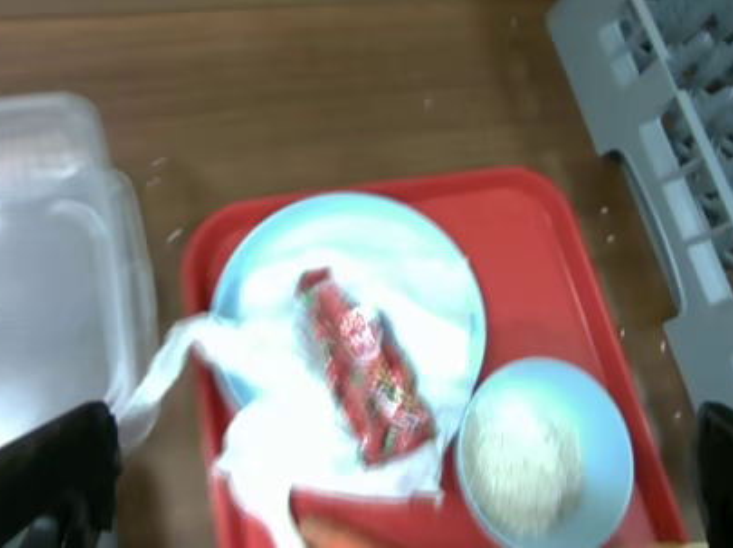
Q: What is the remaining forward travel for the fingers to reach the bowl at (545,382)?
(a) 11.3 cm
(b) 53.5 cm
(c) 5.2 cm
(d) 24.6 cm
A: d
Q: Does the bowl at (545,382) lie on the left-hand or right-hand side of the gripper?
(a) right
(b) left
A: a
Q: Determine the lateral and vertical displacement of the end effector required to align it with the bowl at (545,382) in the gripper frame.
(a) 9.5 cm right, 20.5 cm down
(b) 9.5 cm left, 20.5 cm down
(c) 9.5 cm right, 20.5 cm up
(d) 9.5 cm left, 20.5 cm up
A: a
